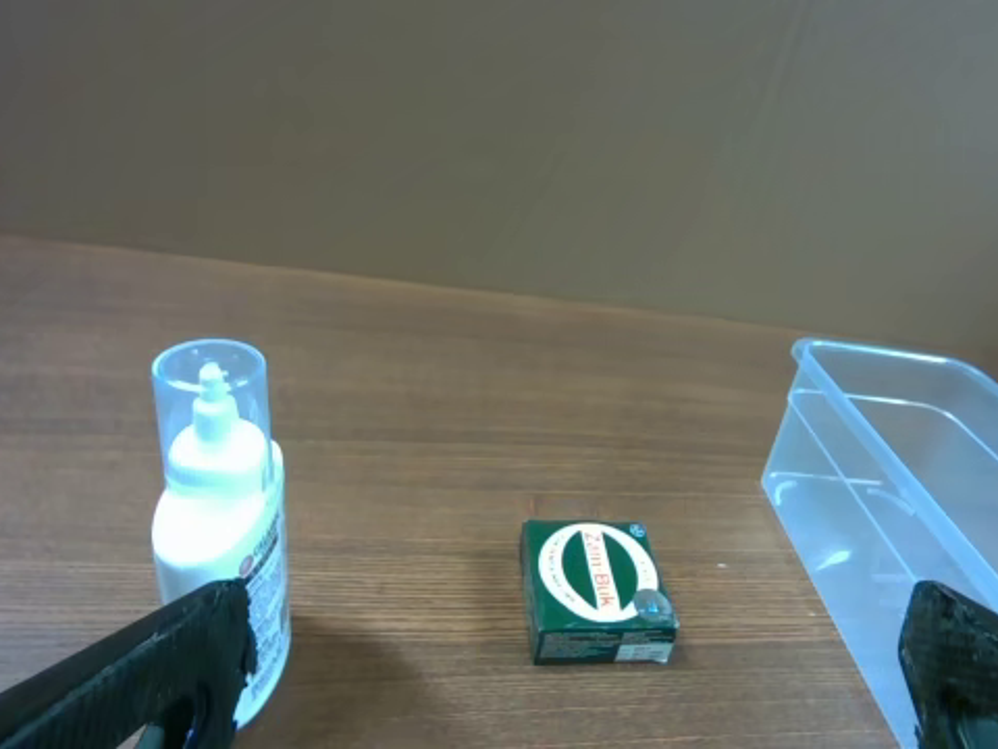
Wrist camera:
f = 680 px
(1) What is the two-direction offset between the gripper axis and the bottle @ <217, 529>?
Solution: 10.6 cm to the left and 5.3 cm down
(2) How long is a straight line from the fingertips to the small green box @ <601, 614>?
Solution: 20.5 cm
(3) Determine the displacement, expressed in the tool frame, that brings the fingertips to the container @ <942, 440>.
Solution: 23.2 cm to the right, 15.6 cm down and 30.2 cm forward
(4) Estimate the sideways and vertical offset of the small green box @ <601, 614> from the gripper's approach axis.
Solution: 0.8 cm to the right and 14.6 cm down
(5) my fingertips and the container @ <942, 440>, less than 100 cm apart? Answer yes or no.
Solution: yes
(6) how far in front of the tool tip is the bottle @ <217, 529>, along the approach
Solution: 8.4 cm
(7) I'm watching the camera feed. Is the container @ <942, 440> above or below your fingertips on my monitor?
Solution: above
